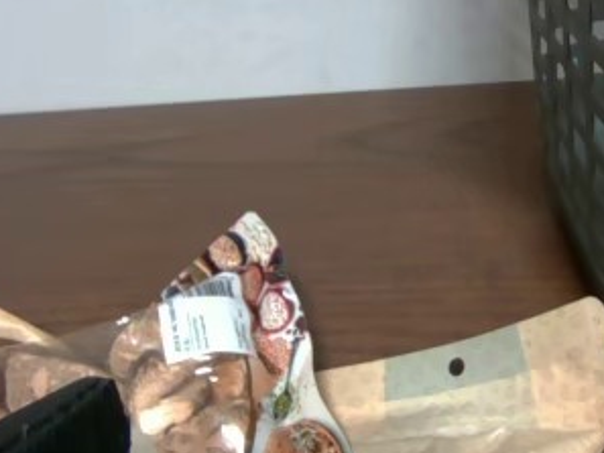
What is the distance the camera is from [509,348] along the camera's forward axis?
26.3cm

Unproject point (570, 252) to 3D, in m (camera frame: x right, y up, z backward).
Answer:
(0.159, -0.017, -0.373)

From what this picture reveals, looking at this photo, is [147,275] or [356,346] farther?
[147,275]

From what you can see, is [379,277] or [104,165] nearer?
[379,277]

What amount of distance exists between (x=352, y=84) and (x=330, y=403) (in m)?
0.372

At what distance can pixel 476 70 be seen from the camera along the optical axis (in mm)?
582

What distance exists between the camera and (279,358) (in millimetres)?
302

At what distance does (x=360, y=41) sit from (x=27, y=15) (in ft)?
0.950

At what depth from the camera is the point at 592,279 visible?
1.070 ft

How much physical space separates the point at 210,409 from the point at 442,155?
28.3 centimetres

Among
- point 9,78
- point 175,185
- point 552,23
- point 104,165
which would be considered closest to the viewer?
point 552,23

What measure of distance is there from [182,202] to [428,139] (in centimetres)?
19.2

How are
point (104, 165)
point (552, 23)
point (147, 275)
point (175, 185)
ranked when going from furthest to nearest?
point (104, 165) > point (175, 185) > point (147, 275) > point (552, 23)

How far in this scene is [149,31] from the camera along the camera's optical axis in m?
0.610

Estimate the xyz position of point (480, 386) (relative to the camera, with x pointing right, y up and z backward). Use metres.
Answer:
(0.074, -0.066, -0.267)

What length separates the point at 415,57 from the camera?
0.585 metres

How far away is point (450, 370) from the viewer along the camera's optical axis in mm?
284

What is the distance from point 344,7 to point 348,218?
22.4 cm

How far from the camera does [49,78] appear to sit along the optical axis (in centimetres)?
65.3

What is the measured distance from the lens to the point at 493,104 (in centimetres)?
55.3

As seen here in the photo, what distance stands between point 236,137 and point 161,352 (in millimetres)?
302

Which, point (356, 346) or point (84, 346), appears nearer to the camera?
point (84, 346)

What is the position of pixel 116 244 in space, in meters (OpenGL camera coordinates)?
(-0.116, -0.011, -0.461)
